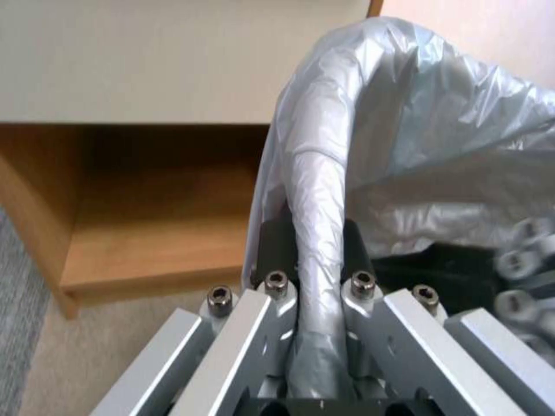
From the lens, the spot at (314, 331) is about 94 mm away.
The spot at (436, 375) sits 66 mm from the camera.
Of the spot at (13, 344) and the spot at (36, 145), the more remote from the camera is the spot at (13, 344).
